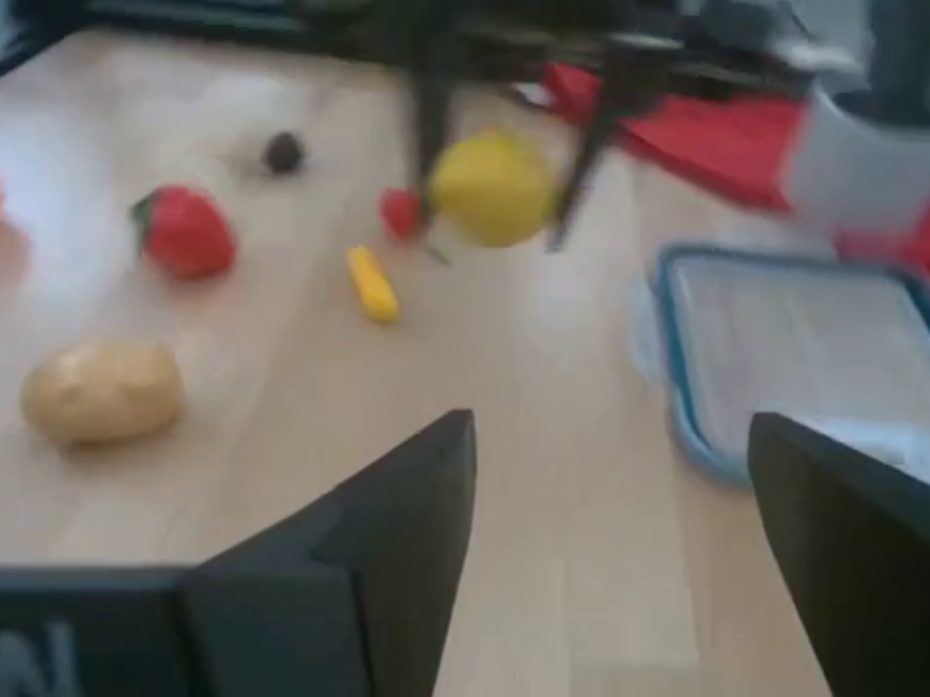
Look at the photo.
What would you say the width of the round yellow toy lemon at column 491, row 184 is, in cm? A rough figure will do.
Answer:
roughly 5cm
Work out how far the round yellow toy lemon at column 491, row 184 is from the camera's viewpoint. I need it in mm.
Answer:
roughly 221mm
